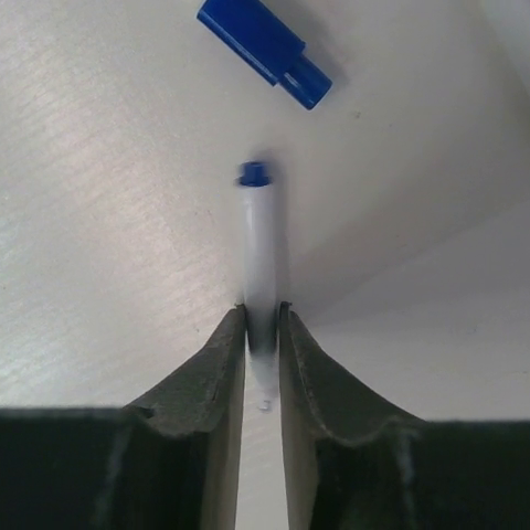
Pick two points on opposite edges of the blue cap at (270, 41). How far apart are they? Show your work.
Actual span ~ 1.1 cm
Opposite edges: (250, 64), (285, 26)
Apparent span = sqrt((285 - 250)**2 + (64 - 26)**2) = 52 px
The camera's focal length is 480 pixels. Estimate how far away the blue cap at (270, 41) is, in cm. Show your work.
Depth = focal length * actual span / apparent span = 480 * 1.1 / 52 = 10.2 cm
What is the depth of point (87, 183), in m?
0.14
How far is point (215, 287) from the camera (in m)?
0.15
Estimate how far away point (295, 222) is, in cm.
13.6
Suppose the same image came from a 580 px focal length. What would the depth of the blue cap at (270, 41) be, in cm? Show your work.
Depth = focal length * actual span / apparent span = 580 * 1.1 / 52 = 12.3 cm
